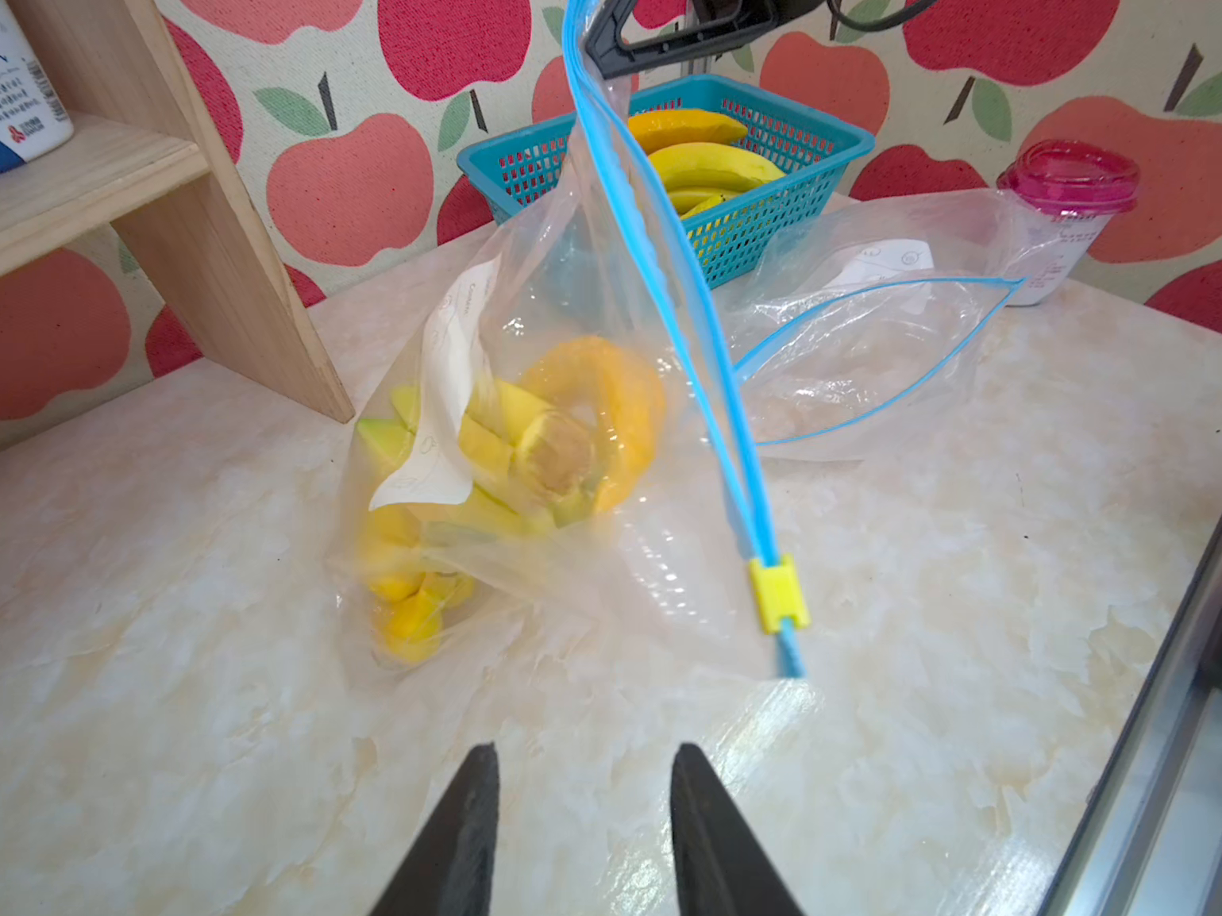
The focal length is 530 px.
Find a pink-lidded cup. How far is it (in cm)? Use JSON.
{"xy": [1065, 176], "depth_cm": 44.6}
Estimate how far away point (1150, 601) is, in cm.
33.2
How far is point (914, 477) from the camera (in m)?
0.399
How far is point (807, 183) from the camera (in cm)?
50.3
